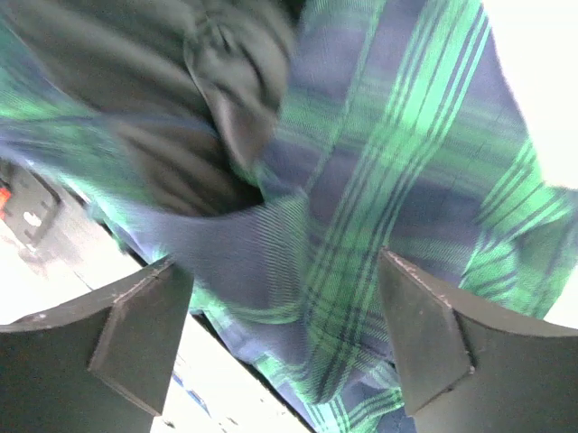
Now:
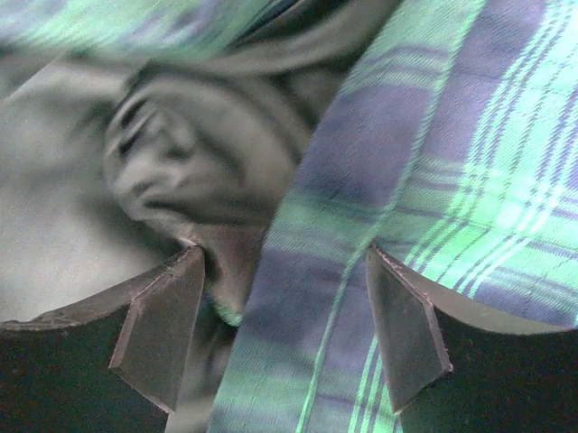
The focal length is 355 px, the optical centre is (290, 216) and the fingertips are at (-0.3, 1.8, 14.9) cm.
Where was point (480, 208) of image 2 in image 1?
[405, 118]
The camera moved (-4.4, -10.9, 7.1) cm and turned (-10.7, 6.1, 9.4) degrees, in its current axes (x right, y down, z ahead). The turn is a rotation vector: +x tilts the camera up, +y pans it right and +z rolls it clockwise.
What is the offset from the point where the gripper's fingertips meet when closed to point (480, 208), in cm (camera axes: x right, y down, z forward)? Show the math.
In image 1: (405, 118)
Lens distortion: small
Without the rotation = (405, 118) rotated by (10.7, -6.1, -9.4) degrees = (348, 30)
Shift in y = 30 - 208 = -178 px
Pixels from centre = 30 - 216 = -186 px
Depth = (focal length * move down - pixels from centre * move ahead) / shift = (355 * (-10.9) - (-186) * 7.1) / (-178) = (-3869.5 - (-1320.6)) / (-178) = -2548.9 / (-178) = 14.3 cm
Right of the camera = (x - centre x) * depth / focal length = (480 - 290) * 14.3 / 355 = 7.7 cm
Down from the camera = (y - centre y) * depth / focal length = (208 - 216) * 14.3 / 355 = -0.3 cm
Offset = (right, down, depth) - fingertips = (7.7, -0.3, 14.3) - (-0.3, 1.8, 14.9) = (8.0, -2.1, -0.6) cm
Between the fingers? no
